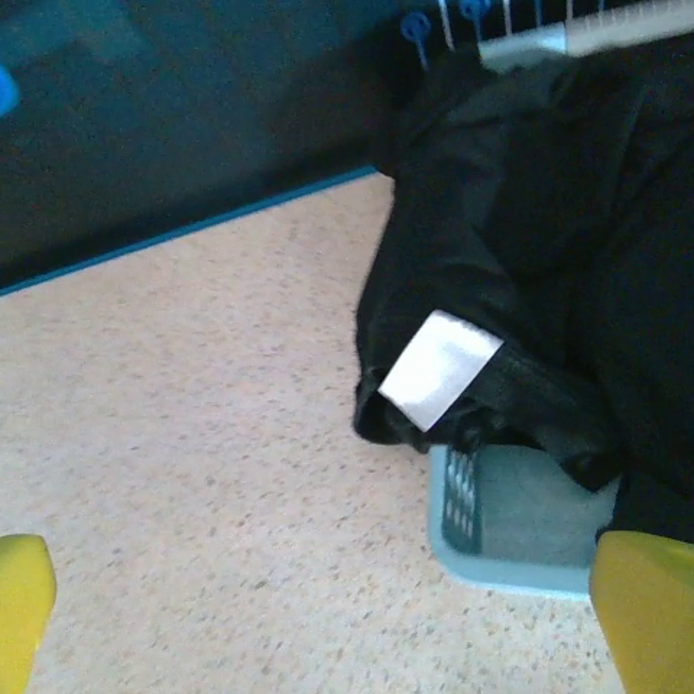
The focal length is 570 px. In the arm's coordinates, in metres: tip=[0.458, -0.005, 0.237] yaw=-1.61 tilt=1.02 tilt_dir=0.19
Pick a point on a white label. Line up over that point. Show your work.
White label: pixel (448, 350)
Spot straight below the gripper: (480, 636)
Offset right in the picture ≈ 0.014 m, ignoring height (the point only appears left of the landing spot because of the viewpoint)
Offset up in the picture ≈ 0.101 m
Picture right, in the arm's axes = (cos(yaw), sin(yaw)) = (cos(-1.61), sin(-1.61)) = (-0.039, -0.999)
Picture up, in the arm's axes = (-sin(yaw), cos(yaw)) = (0.999, -0.039)
Move = offset right * picture right + offset up * picture up = 0.014 * (-0.039, -0.999) + 0.101 * (0.999, -0.039) = (0.100, -0.018) m
Target = tip + move = (0.458, -0.005) + (0.100, -0.018) = (0.558, -0.023) m
Length of the move = sqrt(0.100^2 + (-0.018)^2) = 0.102 m
Lined up already (within 0.02 m)? 0.102 >= 0.02, so no
